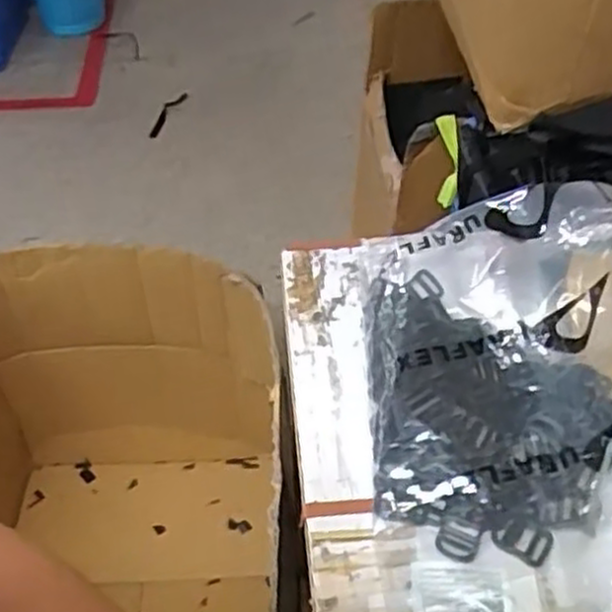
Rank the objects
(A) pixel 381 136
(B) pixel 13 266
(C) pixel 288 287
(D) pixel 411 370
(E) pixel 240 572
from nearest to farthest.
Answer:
(D) pixel 411 370
(C) pixel 288 287
(B) pixel 13 266
(E) pixel 240 572
(A) pixel 381 136

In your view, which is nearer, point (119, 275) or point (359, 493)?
point (359, 493)

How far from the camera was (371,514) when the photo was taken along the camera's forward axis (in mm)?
515

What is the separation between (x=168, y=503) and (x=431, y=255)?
862 millimetres

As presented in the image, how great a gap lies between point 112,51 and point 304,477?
1998 millimetres

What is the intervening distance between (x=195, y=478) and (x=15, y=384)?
1.131 ft

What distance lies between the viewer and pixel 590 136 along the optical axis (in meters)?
0.89

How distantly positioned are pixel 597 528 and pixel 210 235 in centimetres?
136.1

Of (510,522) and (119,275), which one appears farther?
(119,275)

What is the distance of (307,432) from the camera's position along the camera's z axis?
0.55 meters

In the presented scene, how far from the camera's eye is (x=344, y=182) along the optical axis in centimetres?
177.4

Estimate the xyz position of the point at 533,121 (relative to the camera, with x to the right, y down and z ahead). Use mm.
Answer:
(289, -234, 981)

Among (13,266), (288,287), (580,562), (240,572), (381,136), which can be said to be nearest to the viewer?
(580,562)

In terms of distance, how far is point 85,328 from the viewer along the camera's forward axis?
3.763ft

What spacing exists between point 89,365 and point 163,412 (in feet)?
0.52

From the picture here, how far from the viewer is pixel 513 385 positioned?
542mm

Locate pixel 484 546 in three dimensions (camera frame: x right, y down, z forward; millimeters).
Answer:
(113, 153, 492)

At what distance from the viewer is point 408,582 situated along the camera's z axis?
48.2 centimetres

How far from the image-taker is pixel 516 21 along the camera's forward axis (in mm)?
903

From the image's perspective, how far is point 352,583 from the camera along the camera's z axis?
481 millimetres

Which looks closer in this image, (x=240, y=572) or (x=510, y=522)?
(x=510, y=522)

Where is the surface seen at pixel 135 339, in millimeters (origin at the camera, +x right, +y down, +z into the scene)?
(-260, 51, 1171)

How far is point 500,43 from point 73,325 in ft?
2.32
